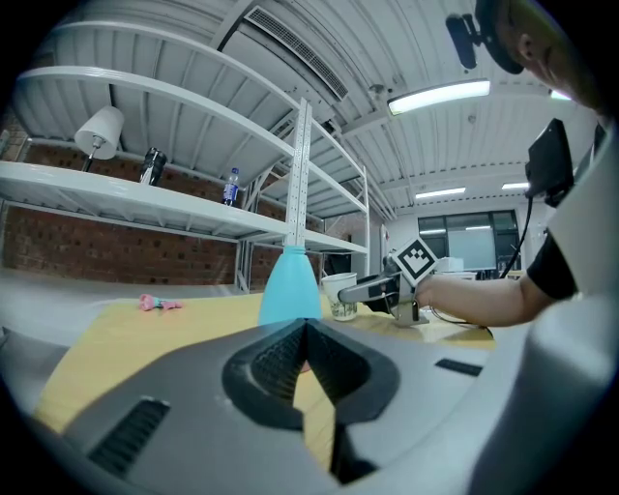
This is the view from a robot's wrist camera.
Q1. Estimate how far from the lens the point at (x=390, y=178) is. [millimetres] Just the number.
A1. 2944

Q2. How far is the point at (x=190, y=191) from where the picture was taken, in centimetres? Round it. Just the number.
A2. 83

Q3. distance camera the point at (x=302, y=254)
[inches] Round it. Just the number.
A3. 7

